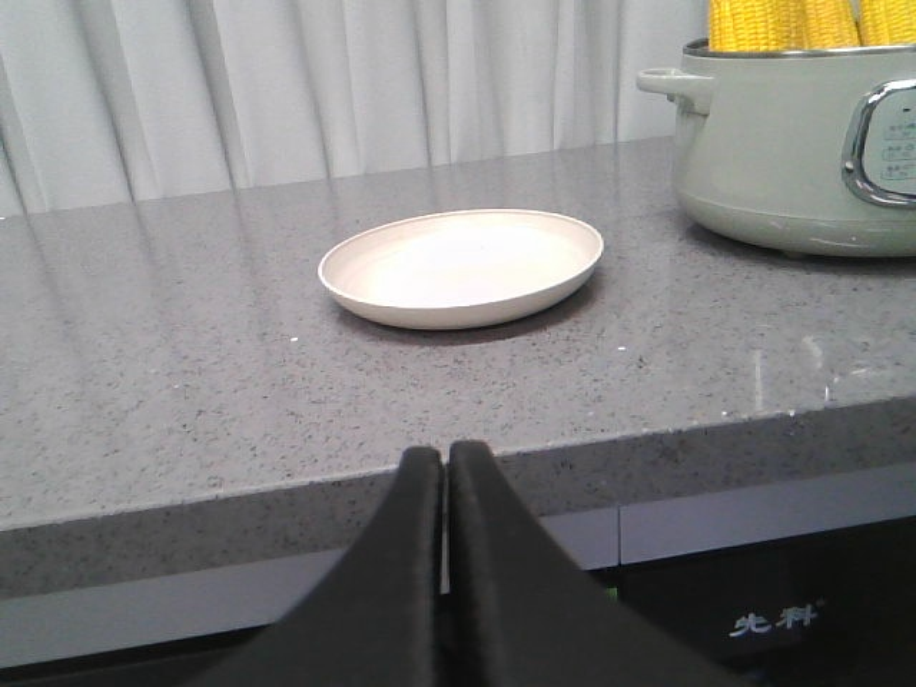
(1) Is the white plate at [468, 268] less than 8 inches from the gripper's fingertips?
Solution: No.
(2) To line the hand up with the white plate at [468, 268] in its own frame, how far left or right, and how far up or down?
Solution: Right by 1.0 inches / down by 3.6 inches.
